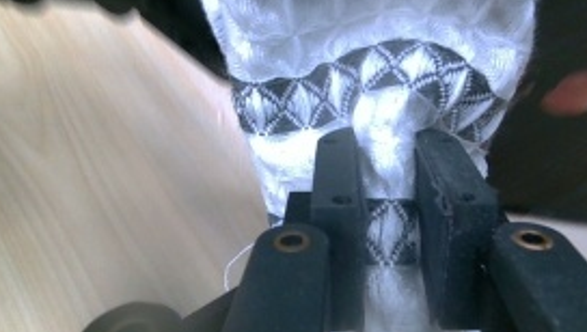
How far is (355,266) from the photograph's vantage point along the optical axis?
76 millimetres

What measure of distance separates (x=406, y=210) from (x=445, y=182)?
1.5 centimetres

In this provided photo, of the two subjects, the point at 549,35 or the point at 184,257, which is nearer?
the point at 549,35

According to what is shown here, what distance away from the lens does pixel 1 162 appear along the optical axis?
0.233m

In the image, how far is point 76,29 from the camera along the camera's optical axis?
0.856 feet

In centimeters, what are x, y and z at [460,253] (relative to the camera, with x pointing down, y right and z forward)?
(1.4, 2.6, 7.2)

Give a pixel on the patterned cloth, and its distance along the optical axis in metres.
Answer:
(372, 20), 0.092 metres

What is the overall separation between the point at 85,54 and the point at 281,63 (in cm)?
19.2

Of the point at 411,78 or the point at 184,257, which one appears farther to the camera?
the point at 184,257

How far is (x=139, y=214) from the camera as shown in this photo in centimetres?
21.6

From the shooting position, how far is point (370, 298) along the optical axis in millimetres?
87

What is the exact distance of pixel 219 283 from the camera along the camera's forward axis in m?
0.201

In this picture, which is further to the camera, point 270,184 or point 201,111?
point 201,111

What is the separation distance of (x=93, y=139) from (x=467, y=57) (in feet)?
0.632

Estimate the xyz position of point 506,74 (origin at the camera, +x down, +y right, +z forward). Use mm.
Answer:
(-19, 44, 91)

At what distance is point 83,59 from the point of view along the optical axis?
0.253m

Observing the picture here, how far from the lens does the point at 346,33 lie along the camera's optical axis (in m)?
0.094

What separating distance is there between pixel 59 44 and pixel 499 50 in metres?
0.239
